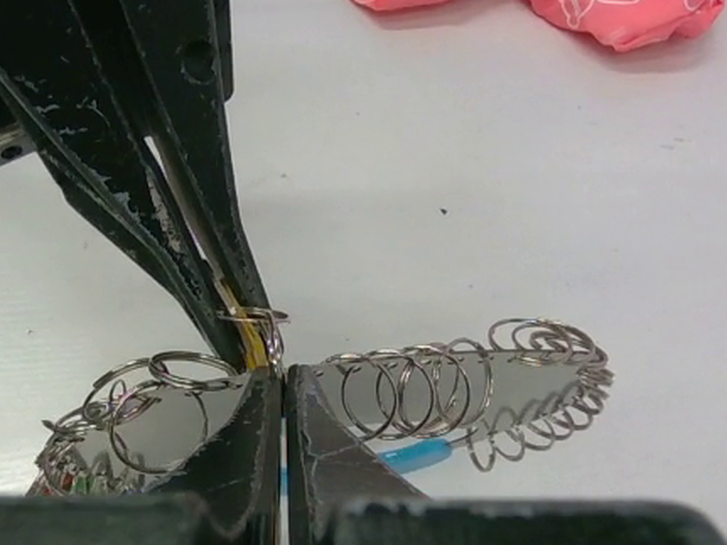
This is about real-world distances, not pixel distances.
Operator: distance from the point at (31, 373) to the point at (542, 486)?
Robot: About 24.7 centimeters
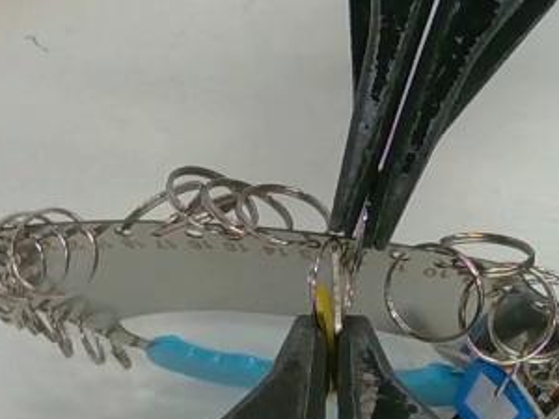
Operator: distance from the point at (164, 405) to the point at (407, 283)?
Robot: About 14.7 centimeters
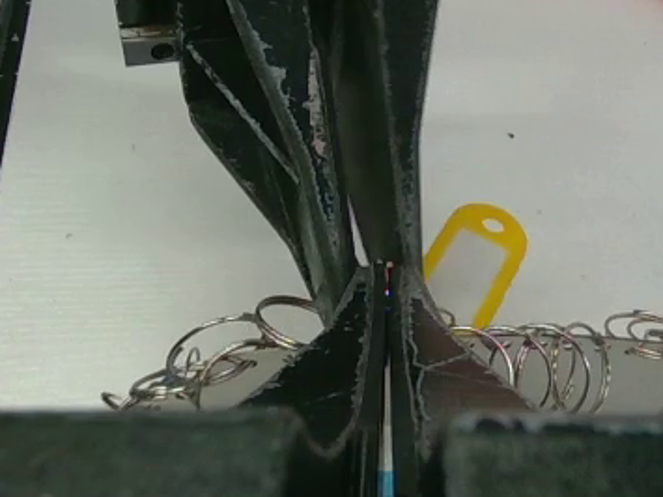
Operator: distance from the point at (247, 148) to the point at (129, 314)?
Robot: About 16.2 centimeters
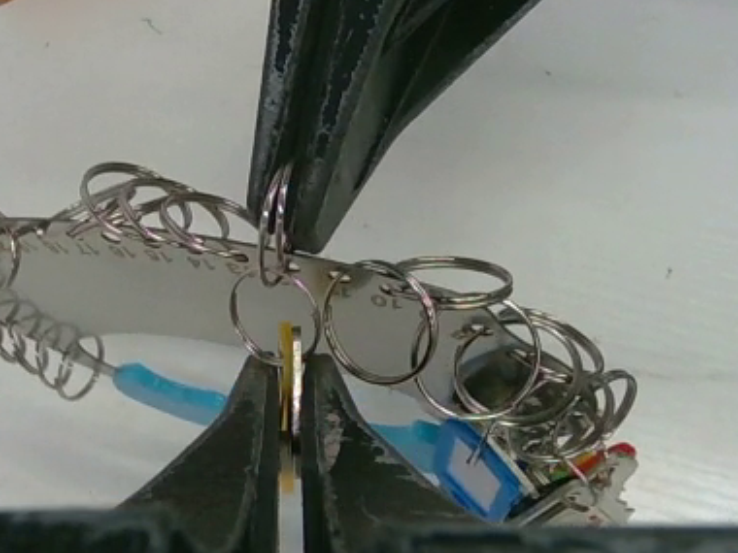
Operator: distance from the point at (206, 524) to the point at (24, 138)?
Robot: About 33.9 centimeters
